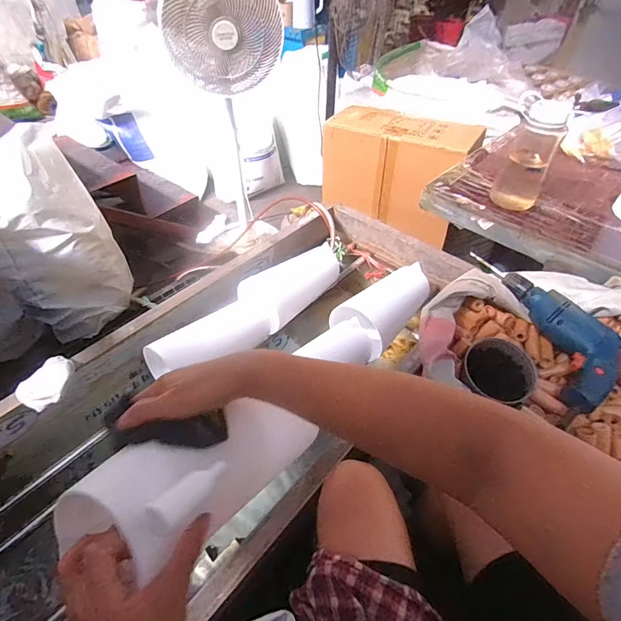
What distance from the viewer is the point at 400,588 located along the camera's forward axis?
430 mm

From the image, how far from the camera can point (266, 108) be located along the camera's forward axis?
1.99 meters

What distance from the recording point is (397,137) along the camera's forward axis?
1112mm

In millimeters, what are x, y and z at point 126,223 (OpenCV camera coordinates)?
(-758, -361, 1536)

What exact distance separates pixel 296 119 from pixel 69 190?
4.324 ft

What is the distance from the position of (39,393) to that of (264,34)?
114.0 centimetres

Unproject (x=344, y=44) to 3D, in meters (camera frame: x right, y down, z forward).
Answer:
(0.118, -0.922, 1.281)

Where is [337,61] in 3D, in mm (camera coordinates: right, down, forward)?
(98, -906, 1344)

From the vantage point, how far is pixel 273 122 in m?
2.00

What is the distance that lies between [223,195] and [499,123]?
1231 millimetres

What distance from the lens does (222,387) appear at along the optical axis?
334 millimetres

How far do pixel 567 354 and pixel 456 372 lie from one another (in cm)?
21.8

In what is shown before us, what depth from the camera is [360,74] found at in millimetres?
1377

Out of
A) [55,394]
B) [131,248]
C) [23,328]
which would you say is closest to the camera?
[55,394]

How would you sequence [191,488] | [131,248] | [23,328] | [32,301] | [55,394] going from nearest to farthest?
[191,488]
[55,394]
[32,301]
[23,328]
[131,248]

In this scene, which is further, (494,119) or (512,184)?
(494,119)

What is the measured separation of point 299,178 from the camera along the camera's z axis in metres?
2.14

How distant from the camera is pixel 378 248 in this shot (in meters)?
1.04

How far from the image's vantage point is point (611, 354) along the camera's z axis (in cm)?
63.5

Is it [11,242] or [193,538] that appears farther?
[11,242]

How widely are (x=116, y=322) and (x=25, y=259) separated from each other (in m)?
0.30

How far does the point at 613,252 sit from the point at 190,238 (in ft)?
4.73
